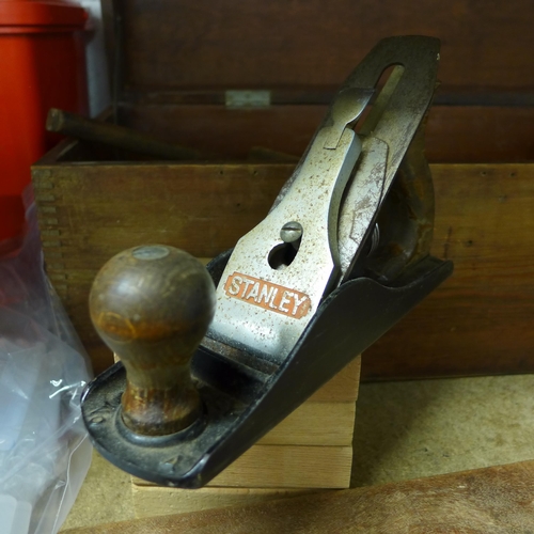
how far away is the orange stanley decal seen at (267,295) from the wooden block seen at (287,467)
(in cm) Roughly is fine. 9 cm
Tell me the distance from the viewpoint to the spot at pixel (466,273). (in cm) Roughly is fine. Around 48 cm.
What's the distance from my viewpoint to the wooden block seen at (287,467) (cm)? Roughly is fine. Somewhere near 40 cm.
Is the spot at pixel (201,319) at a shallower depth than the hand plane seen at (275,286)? Yes
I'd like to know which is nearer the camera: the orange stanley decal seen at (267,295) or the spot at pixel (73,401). The orange stanley decal seen at (267,295) is nearer the lens.
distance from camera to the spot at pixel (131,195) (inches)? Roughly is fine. I'd estimate 18 in.
